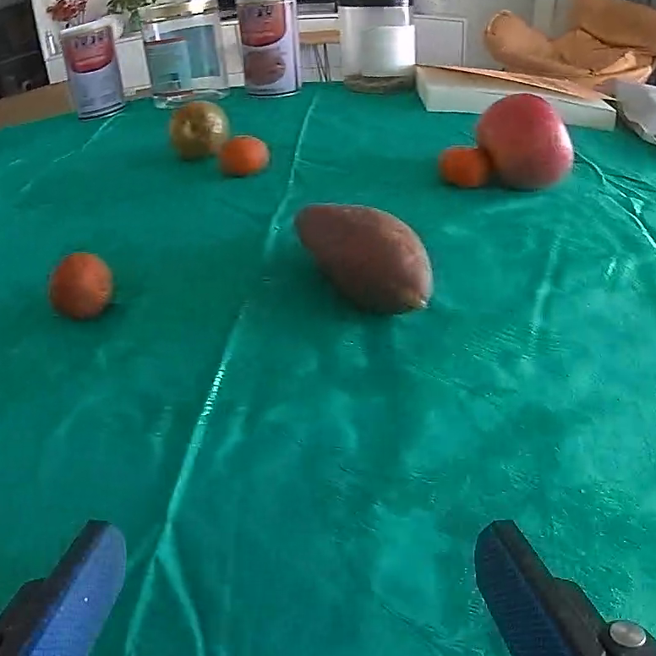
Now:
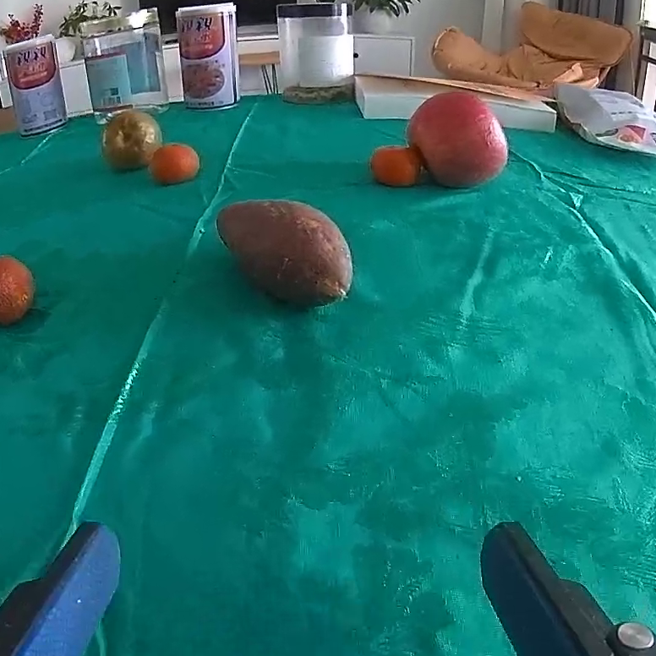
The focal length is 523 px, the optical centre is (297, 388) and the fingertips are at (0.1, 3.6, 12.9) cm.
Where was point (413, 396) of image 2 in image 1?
[488, 408]
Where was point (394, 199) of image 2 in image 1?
[464, 201]
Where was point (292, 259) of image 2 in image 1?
[374, 269]
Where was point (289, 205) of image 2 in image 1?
[370, 212]
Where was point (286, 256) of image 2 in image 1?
[368, 265]
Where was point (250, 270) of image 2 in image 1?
[332, 275]
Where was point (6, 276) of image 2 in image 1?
[85, 272]
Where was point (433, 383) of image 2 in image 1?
[506, 395]
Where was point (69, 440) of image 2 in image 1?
[158, 440]
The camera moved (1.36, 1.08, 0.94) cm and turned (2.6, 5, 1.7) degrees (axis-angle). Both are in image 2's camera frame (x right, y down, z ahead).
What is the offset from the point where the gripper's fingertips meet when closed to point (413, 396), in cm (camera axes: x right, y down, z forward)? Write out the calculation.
In image 1: (488, 408)
Lens distortion: small
With the camera's turn undone = (488, 408) rotated by (-2.6, -5, -1.7) degrees = (439, 426)
Disparity in y = 426 − 396 = 30 px
Pixels from centre = 426 − 388 = 38 px
Depth = (focal length × move down − pixels from centre × move ahead) / disparity = (523 × 1.08 − 38 × 0.94) / 30 = (564.84 − 35.72) / 30 = 529.12 / 30 = 17.6 cm
Right of the camera = (x − centre x) × depth / focal length = (413 − 297) × 17.6 / 523 = 3.9 cm
Down from the camera = (y − centre y) × depth / focal length = (396 − 388) × 17.6 / 523 = 0.3 cm
Offset = (right, down, depth) − fingertips = (3.9, 0.3, 17.6) − (0.1, 3.6, 12.9) = (3.8, -3.3, 4.7) cm
Would the fingertips close on that exact spot? no
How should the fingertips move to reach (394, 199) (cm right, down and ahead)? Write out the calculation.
In image 1: (464, 201)
Lens distortion: too large to triangulate
Depth ≈ 30.0 cm
Right of the camera ≈ 5.9 cm
Down from the camera ≈ -11.6 cm
Offset = (right, down, depth) − fingertips = (5.9, -11.6, 30.0) − (0.1, 3.6, 12.9) = (5.8, -15.2, 17.1) cm
Would the fingertips close on that exact spot? no
